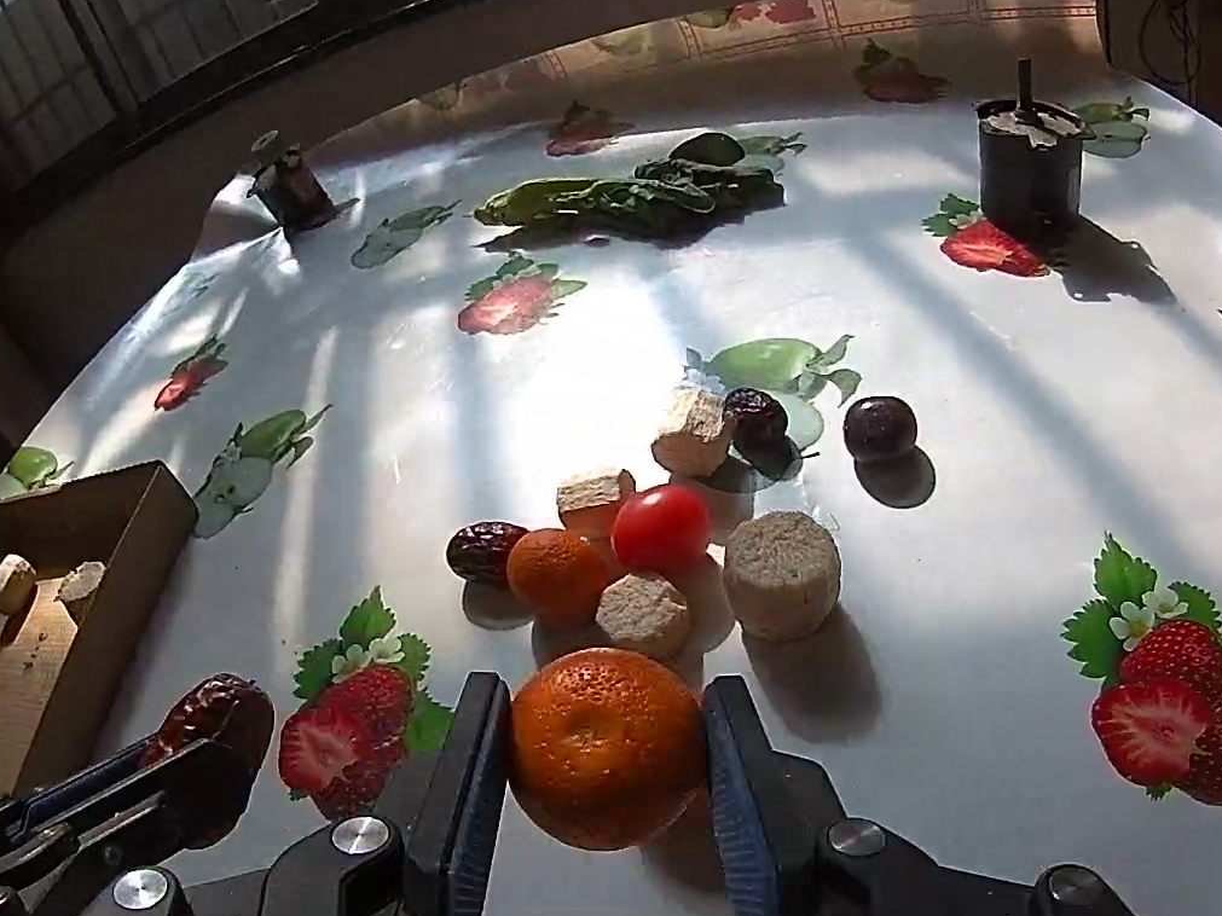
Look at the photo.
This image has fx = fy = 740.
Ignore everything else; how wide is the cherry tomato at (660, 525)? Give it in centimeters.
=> 3.2 cm.
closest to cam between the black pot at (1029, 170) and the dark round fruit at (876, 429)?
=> The dark round fruit.
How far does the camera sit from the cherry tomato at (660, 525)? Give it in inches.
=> 9.0 in.
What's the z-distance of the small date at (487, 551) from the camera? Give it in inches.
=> 10.0 in.
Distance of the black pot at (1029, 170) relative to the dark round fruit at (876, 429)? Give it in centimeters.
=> 19.1 cm.
